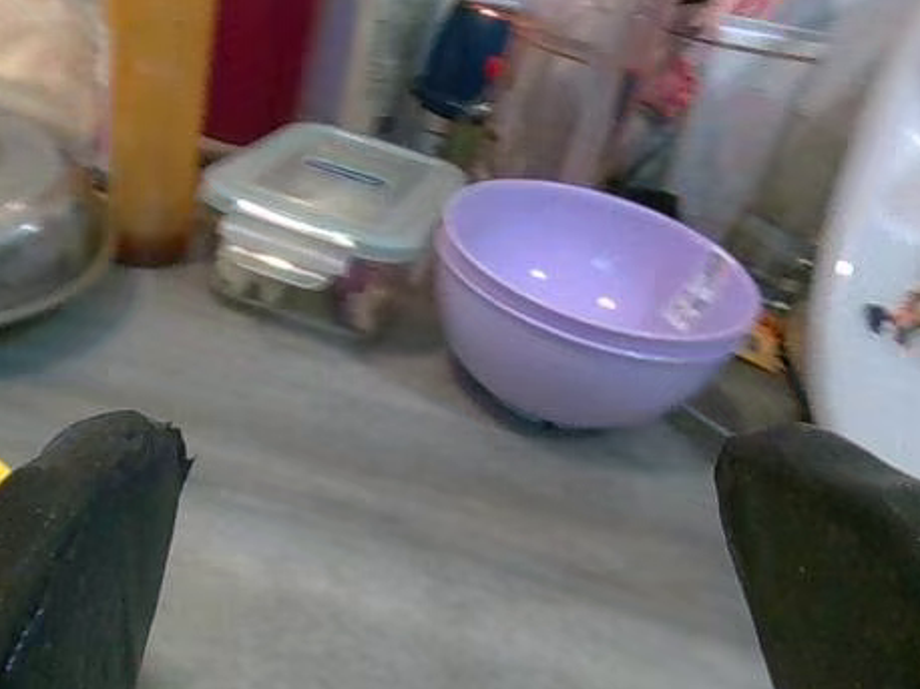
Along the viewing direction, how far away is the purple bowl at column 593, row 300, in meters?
Its depth is about 0.412m.

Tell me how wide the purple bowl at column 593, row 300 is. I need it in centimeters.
Approximately 12.9cm.

